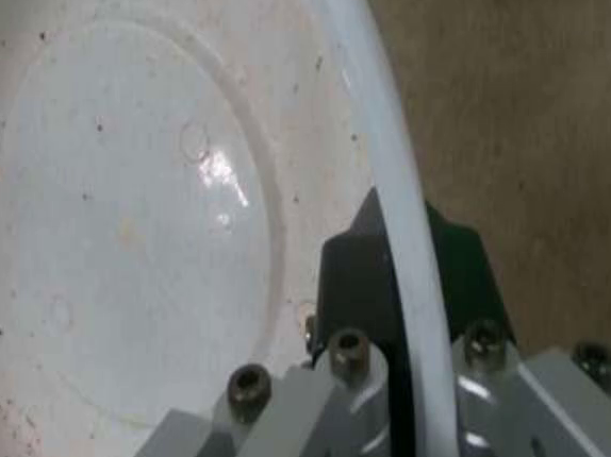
What is the depth value of the spot at (166, 66)? No need to be exact. -> 16 centimetres from the camera.
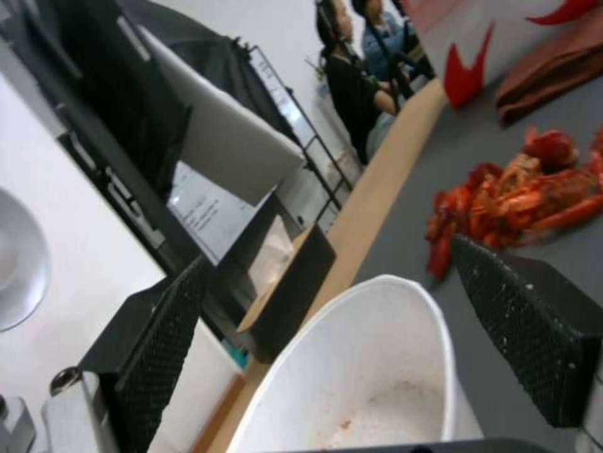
What is the depth value of the spot at (197, 435)? No need to be exact. -> 64 centimetres from the camera.
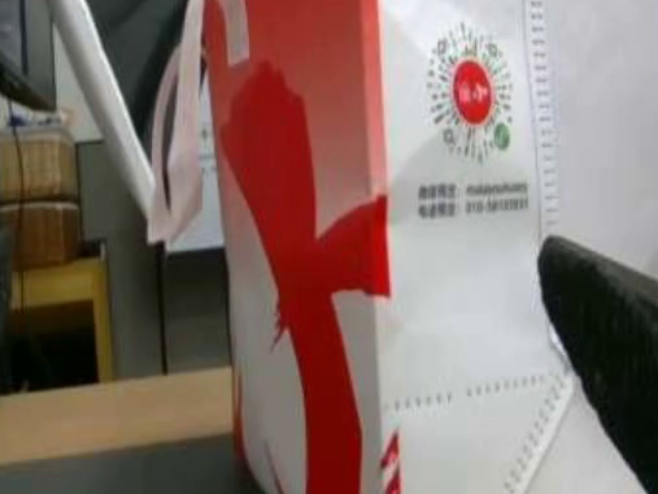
What is the depth value of the spot at (79, 438)? No need to be exact. -> 65 centimetres from the camera.
